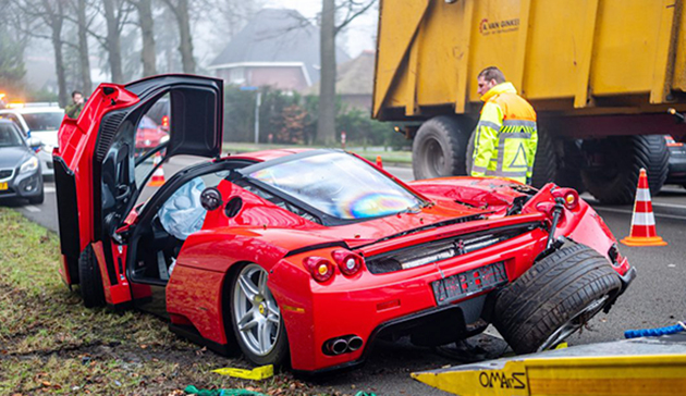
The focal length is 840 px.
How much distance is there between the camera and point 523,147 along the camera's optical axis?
7.38 metres

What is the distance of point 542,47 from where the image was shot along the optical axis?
10.9 m

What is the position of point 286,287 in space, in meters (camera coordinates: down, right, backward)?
(0.43, -0.27, -3.99)

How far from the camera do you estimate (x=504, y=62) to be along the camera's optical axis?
11.6 m

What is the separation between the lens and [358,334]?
3949 millimetres

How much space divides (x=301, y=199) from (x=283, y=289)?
0.86 m

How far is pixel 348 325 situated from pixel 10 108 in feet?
62.8

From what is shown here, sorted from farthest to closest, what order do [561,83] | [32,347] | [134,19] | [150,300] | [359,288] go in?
[134,19] → [561,83] → [150,300] → [32,347] → [359,288]

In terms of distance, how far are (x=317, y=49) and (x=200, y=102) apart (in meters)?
74.0

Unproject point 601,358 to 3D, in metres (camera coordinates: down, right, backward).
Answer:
(0.54, 0.87, -2.83)

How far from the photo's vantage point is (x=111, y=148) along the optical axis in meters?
5.87

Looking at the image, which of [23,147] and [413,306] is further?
[23,147]

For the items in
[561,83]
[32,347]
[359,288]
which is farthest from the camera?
[561,83]

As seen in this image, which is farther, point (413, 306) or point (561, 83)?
point (561, 83)

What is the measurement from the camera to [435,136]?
13.1 meters

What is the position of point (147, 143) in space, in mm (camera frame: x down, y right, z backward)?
(-1451, -5156, -22094)

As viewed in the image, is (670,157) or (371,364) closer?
(371,364)

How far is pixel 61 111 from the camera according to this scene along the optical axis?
20.4 meters

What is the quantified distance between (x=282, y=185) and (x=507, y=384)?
2.11 metres

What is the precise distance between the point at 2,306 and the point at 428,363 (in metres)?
3.29

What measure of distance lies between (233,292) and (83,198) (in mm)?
1809

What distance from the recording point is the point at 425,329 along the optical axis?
423 centimetres

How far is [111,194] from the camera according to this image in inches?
235
